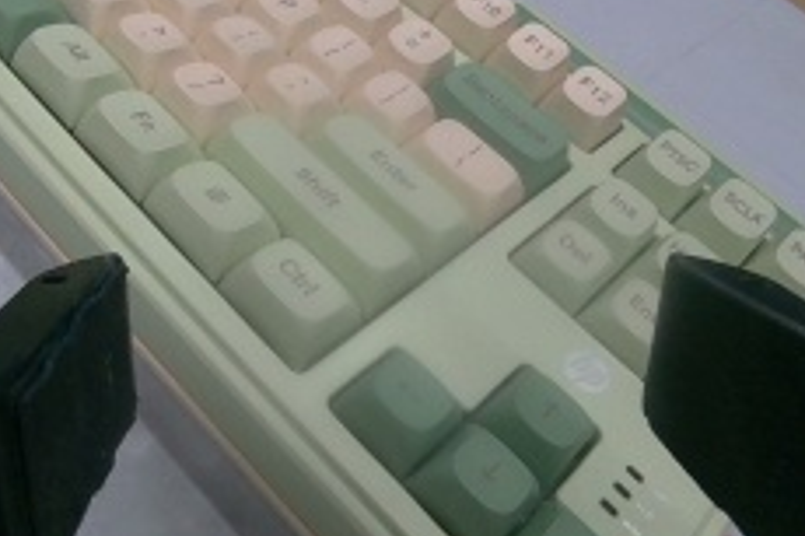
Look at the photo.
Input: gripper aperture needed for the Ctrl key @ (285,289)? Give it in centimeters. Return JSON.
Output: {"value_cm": 2.2}
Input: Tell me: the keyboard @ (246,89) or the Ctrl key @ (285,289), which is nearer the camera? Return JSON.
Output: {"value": "Ctrl key"}
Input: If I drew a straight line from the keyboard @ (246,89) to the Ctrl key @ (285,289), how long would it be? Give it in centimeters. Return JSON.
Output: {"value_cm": 5.8}
